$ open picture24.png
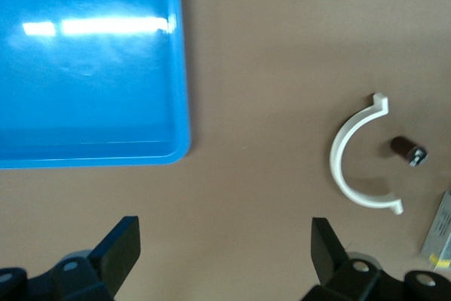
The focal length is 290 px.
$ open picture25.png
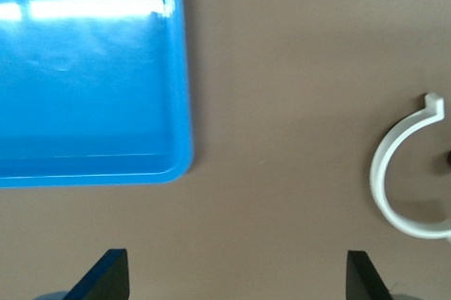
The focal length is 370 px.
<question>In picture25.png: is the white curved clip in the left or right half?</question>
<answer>right</answer>
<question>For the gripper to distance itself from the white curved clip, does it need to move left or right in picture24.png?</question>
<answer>left</answer>
